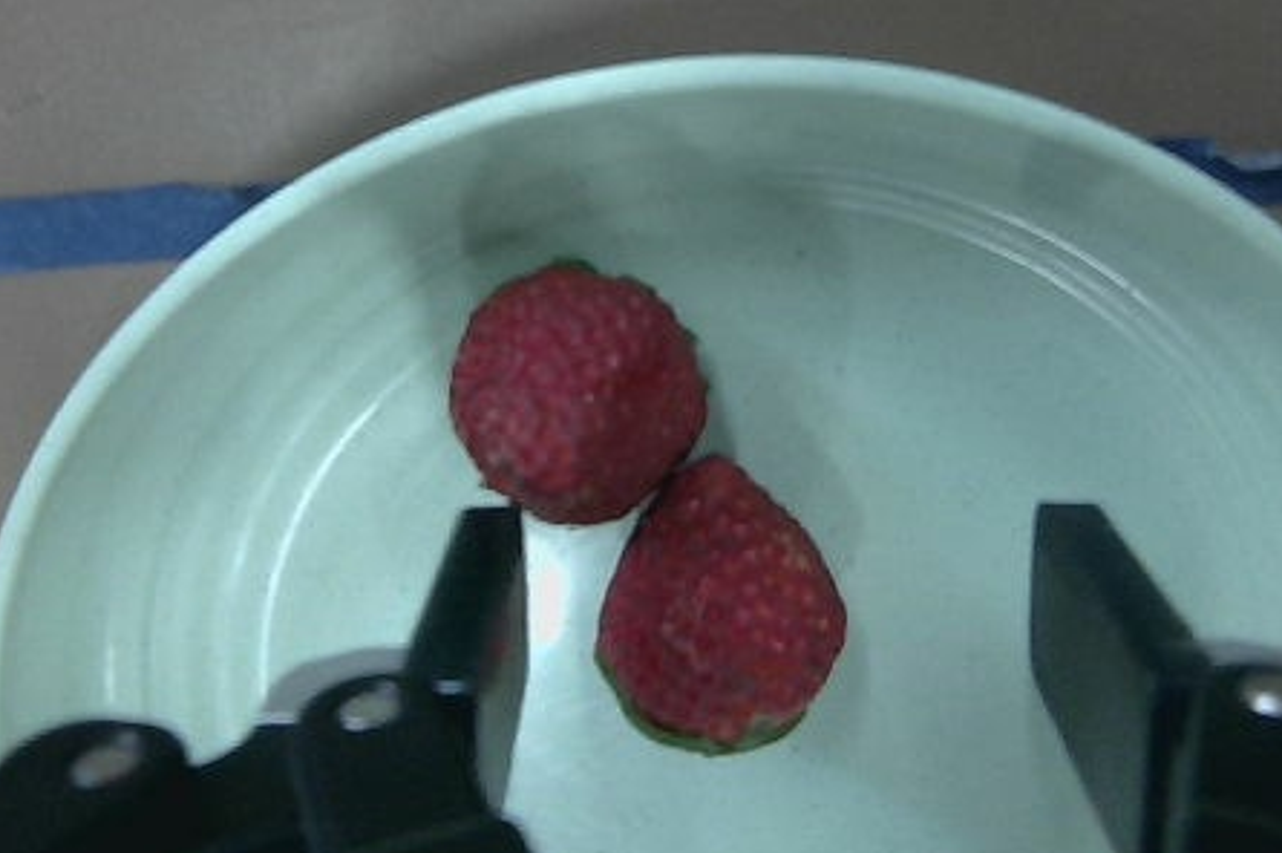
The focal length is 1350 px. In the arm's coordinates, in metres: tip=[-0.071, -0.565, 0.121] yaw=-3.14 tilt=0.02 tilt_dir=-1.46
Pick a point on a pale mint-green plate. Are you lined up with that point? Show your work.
Pale mint-green plate: pixel (972, 309)
Going straight down, the gripper lands at: (773, 481)
Error right in the picture ≈ 0.028 m
Error up in the picture ≈ 0.023 m
Picture right, in the arm's axes = (cos(yaw), sin(yaw)) = (cos(-3.14), sin(-3.14)) = (-1.000, -0.002)
Picture up, in the arm's axes = (-sin(yaw), cos(yaw)) = (0.002, -1.000)
Move = error right * picture right + error up * picture up = 0.028 * (-1.000, -0.002) + 0.023 * (0.002, -1.000) = (-0.028, -0.023) m
New position = tip + move = (-0.071, -0.565) + (-0.028, -0.023) = (-0.099, -0.588) m
Length of the move = sqrt((-0.028)^2 + (-0.023)^2) = 0.036 m
Lined up (within 0.02 m)? 0.036 >= 0.02, so no
